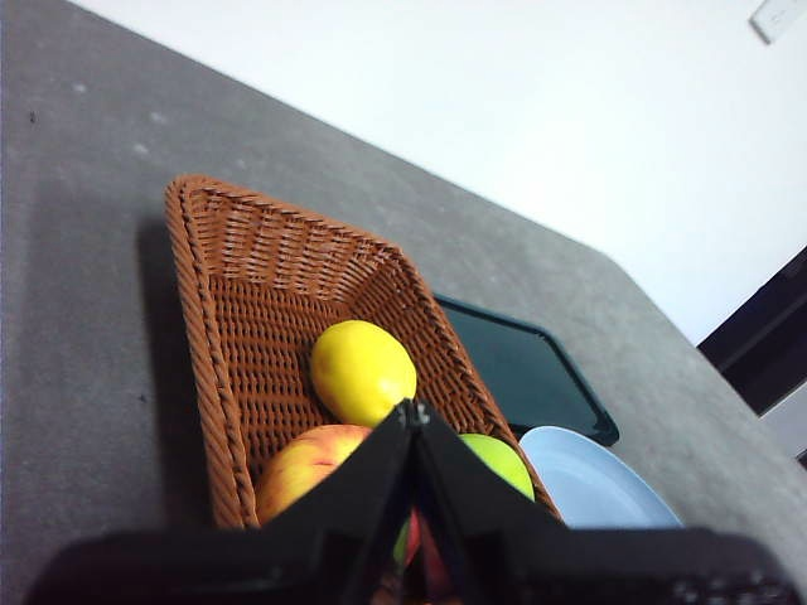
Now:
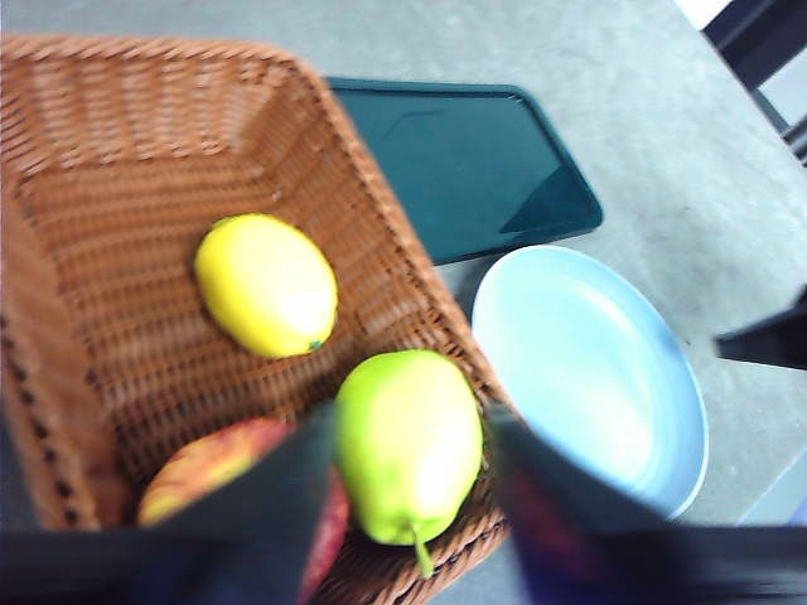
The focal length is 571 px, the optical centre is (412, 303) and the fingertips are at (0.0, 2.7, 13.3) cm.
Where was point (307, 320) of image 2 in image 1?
[397, 391]
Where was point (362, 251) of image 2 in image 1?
[432, 378]
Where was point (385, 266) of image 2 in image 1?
[450, 389]
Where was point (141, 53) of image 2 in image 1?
[303, 217]
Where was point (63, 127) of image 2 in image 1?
[236, 249]
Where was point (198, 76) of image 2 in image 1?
[331, 243]
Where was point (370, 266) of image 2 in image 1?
[438, 388]
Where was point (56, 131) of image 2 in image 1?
[231, 250]
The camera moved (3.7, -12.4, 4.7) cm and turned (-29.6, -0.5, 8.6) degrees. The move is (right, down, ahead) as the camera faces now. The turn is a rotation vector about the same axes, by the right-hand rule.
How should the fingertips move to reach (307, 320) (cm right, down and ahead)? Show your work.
Same point in image 1: (397, 391)
Lens distortion: small
Corrected for the turn = (397, 391) rotated by (29.6, 0.5, -8.6) degrees = (392, 88)
Disparity in y = 88 - 320 = -232 px
Pixels from centre = 88 - 303 = -215 px
Depth = (focal length * move down - pixels from centre * move ahead) / disparity = (571 * (-12.4) - (-215) * 4.7) / (-232) = (-7080.4 - (-1010.5)) / (-232) = -6069.9 / (-232) = 26.2 cm
Right of the camera = (x - centre x) * depth / focal length = (307 - 412) * 26.2 / 571 = -4.8 cm
Down from the camera = (y - centre y) * depth / focal length = (320 - 303) * 26.2 / 571 = 0.8 cm
Offset = (right, down, depth) - fingertips = (-4.8, 0.8, 26.2) - (0.0, 2.7, 13.3) = (-4.8, -1.9, 12.9) cm
Between the fingers? no
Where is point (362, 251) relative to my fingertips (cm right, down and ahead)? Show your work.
Same point in image 1: (432, 378)
Lens distortion: small
Corrected for the turn = (432, 378) rotated by (29.6, 0.5, -8.6) degrees = (427, 67)
Disparity in y = 67 - 251 = -184 px
Pixels from centre = 67 - 303 = -236 px
Depth = (focal length * move down - pixels from centre * move ahead) / disparity = (571 * (-12.4) - (-236) * 4.7) / (-184) = (-7080.4 - (-1109.2)) / (-184) = -5971.2 / (-184) = 32.5 cm
Right of the camera = (x - centre x) * depth / focal length = (362 - 412) * 32.5 / 571 = -2.8 cm
Down from the camera = (y - centre y) * depth / focal length = (251 - 303) * 32.5 / 571 = -3.0 cm
Offset = (right, down, depth) - fingertips = (-2.8, -3.0, 32.5) - (0.0, 2.7, 13.3) = (-2.8, -5.7, 19.2) cm
Between the fingers? no
